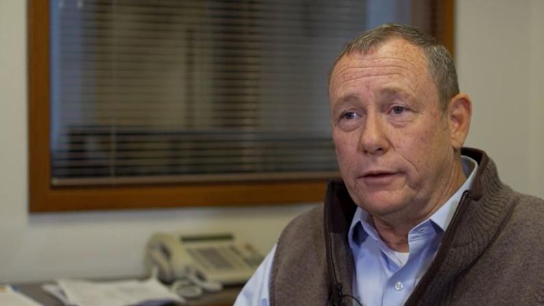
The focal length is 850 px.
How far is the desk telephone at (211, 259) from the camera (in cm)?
274.6
